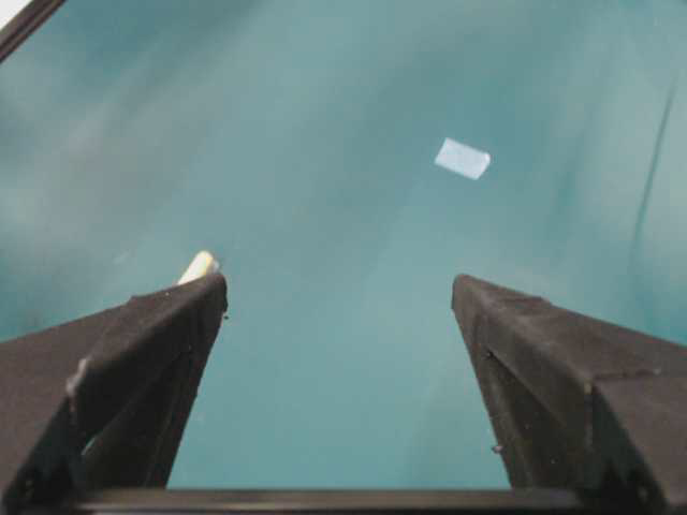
In this image, the depth of the point at (196,200) is roughly 12.9in.
The camera is separated from the rod at (199,266) by 12.2in.
Measured from the camera, the point at (24,65) is 13.1in away.
Measured point to point, the rod at (199,266) and the point at (24,65) are 5.2in apart.
Going straight from the point at (236,191) to the point at (568,87) covers 8.5in.
The point at (481,310) is at a depth of 5.1in.
The point at (568,87) lies at roughly 16.4in from the camera.
Measured from the camera, the point at (471,133) is 15.2in away.
